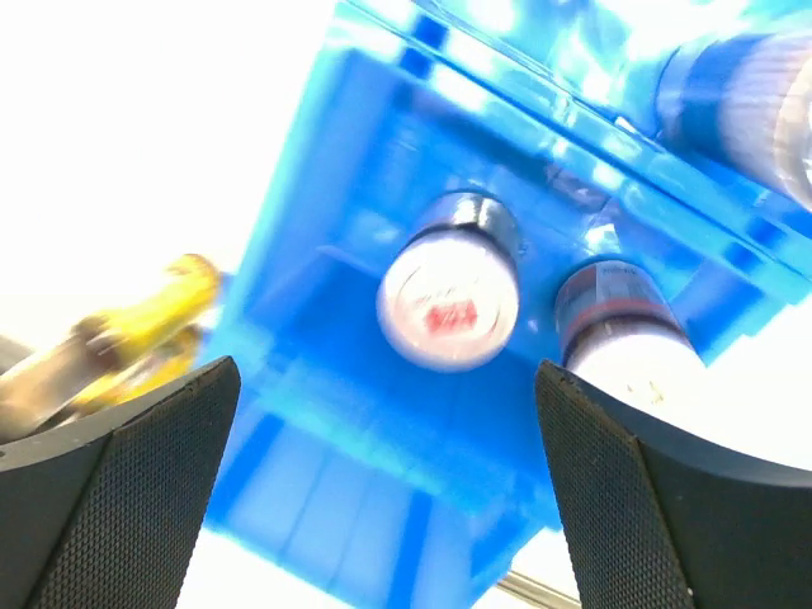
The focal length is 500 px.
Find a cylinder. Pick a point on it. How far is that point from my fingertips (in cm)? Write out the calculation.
Where the fingertips would meet: at (385, 367), depth ≈ 14.9 cm
Cylinder: at (449, 291), depth ≈ 22.0 cm
Forward = object depth − fingertip depth = 22.0 − 14.9 = 7.1 cm
Right of the fingertips ≈ 2.5 cm
Down from the fingertips ≈ -2.6 cm
Total distance = √(forward² + right² + down²) = √(7.1² + 2.5² + (-2.6)²) = 8.0 cm
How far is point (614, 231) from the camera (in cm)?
28.9
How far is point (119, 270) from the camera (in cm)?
37.6
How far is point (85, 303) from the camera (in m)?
0.397
